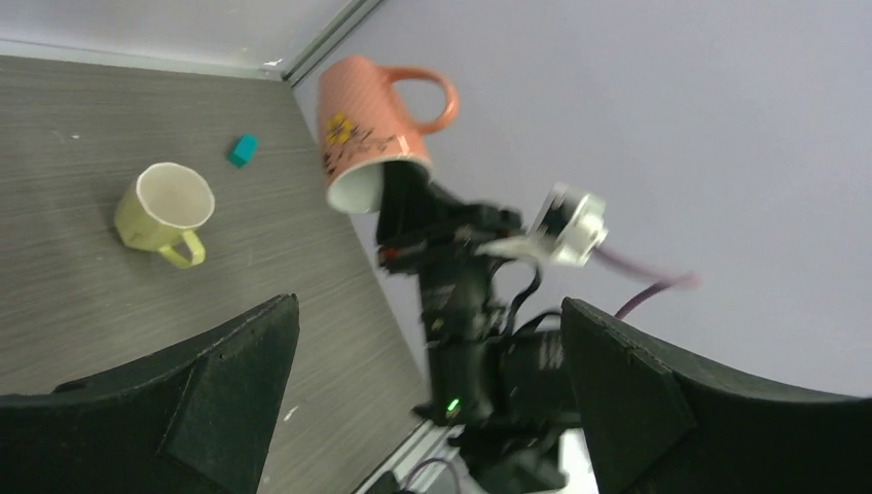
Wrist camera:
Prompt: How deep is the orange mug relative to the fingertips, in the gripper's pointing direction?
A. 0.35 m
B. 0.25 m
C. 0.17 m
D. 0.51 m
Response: C. 0.17 m

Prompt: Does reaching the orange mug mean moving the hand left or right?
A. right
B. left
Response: B. left

